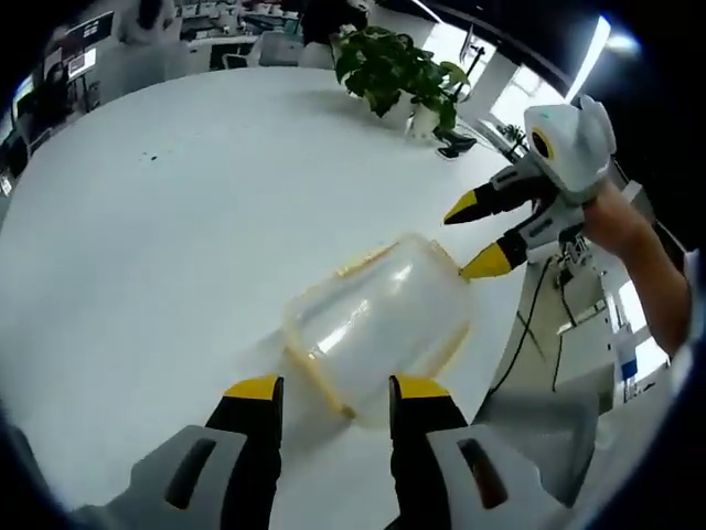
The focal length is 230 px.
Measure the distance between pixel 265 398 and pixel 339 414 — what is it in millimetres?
130

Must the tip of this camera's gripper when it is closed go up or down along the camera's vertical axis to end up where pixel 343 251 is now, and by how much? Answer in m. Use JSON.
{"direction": "up", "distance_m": 0.070}

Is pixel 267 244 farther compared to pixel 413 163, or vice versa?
pixel 413 163

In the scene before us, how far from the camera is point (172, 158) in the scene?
0.264 metres

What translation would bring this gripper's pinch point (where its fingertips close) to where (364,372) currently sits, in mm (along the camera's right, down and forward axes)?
(19, 50, 85)

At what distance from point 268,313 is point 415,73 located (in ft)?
1.980

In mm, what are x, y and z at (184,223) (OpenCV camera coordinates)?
(-191, -52, 222)

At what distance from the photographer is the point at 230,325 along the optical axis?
19.1cm

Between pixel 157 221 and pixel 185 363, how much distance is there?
17.4cm

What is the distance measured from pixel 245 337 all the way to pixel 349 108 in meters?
0.622

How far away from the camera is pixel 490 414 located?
230mm

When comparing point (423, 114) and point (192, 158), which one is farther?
point (423, 114)

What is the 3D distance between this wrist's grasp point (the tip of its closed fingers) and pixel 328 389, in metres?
0.090

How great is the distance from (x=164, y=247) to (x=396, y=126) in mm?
635

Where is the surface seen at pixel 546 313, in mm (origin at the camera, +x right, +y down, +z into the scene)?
(2226, 504, 1875)

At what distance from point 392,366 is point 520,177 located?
23.5cm

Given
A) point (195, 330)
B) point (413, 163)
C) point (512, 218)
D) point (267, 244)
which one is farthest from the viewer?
point (512, 218)

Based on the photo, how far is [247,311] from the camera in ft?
0.667

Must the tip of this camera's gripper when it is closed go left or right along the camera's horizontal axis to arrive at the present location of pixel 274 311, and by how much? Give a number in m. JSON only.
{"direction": "left", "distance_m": 0.068}

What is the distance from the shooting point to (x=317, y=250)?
0.266 meters

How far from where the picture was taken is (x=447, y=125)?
0.529 m

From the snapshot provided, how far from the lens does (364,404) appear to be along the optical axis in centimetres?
19.3

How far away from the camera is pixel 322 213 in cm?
29.8

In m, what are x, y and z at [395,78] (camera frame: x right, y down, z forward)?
(0.117, -0.463, 0.426)

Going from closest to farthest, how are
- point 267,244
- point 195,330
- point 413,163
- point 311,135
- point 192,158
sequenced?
point 195,330 → point 267,244 → point 192,158 → point 311,135 → point 413,163

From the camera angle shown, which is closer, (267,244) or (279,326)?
(279,326)

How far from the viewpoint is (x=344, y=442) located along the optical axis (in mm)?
169
